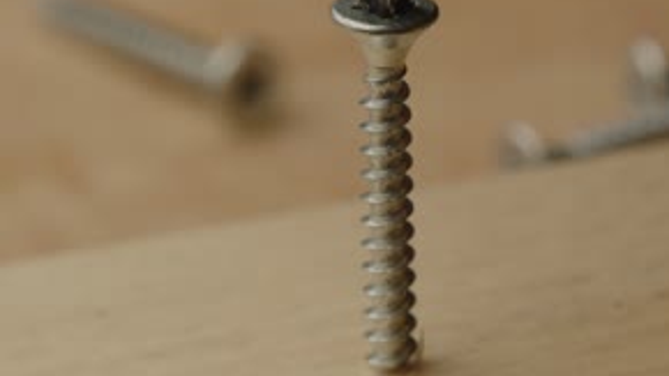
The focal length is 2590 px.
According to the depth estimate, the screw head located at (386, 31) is seventeen centimetres from the camera.
